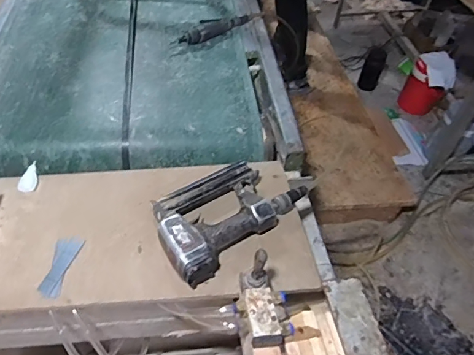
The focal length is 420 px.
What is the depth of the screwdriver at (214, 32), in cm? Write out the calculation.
Opposite edges: (178, 43), (248, 14)
Actual size across the view ≈ 25.3 cm
Apparent size = √((248 - 178)² + (43 - 14)²) = 76 px
Depth = focal length × actual size / apparent size = 420 × 25.3 / 76 = 139.8 cm
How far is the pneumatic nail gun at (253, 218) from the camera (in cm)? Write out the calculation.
Opposite edges: (183, 280), (311, 179)
Actual size across the view ≈ 29.4 cm
Apparent size = √((311 - 183)² + (280 - 179)²) = 163 px
Depth = focal length × actual size / apparent size = 420 × 29.4 / 163 = 75.8 cm
